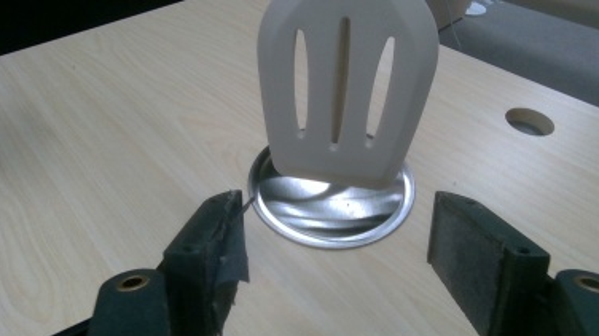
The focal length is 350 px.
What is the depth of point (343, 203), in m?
0.29
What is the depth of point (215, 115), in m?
0.38
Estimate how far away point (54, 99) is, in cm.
39.6
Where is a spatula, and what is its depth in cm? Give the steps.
Pixel: (330, 153)
Endpoints: (262, 93), (427, 93)
Apparent size = 427 - 262 = 165 px
True size: about 7.5 cm
Distance from the camera = focal length * true size / apparent size = 350 * 7.5 / 165 = 15.9 cm
